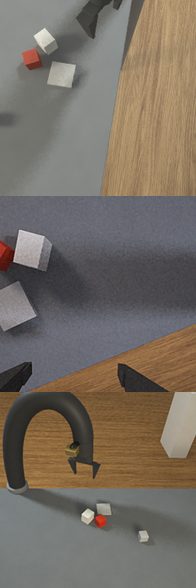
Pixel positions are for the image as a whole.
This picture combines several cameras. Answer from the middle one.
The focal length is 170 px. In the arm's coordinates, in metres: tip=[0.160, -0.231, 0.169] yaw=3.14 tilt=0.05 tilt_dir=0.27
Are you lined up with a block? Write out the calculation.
Block: pixel (32, 250)
Going straight down, the gripper lands at: (83, 333)
Offset right in the picture ≈ -0.062 m
Offset up in the picture ≈ 0.114 m
Picture right, in the arm's axes = (cos(yaw), sin(yaw)) = (cos(3.14), sin(3.14)) = (-1.000, 0.002)
Picture up, in the arm's axes = (-sin(yaw), cos(yaw)) = (-0.002, -1.000)
Move = offset right · picture right + offset up · picture up = -0.062 · (-1.000, 0.002) + 0.114 · (-0.002, -1.000) = (0.062, -0.114) m
New position = tip + move = (0.160, -0.231) + (0.062, -0.114) = (0.222, -0.345) m
Length of the move = √(0.062² + (-0.114)²) = 0.130 m
Lined up (within 0.02 m)? 0.130 ≥ 0.02, so no
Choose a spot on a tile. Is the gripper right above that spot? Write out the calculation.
Tile: pixel (12, 305)
Going straight down, the gripper lands at: (83, 333)
Offset right in the picture ≈ -0.106 m
Offset up in the picture ≈ 0.042 m
Picture right, in the arm's axes = (cos(yaw), sin(yaw)) = (cos(3.14), sin(3.14)) = (-1.000, 0.002)
Picture up, in the arm's axes = (-sin(yaw), cos(yaw)) = (-0.002, -1.000)
Move = offset right · picture right + offset up · picture up = -0.106 · (-1.000, 0.002) + 0.042 · (-0.002, -1.000) = (0.106, -0.042) m
New position = tip + move = (0.160, -0.231) + (0.106, -0.042) = (0.266, -0.273) m
Length of the move = √(0.106² + (-0.042)²) = 0.114 m
Lined up (within 0.02 m)? 0.114 ≥ 0.02, so no
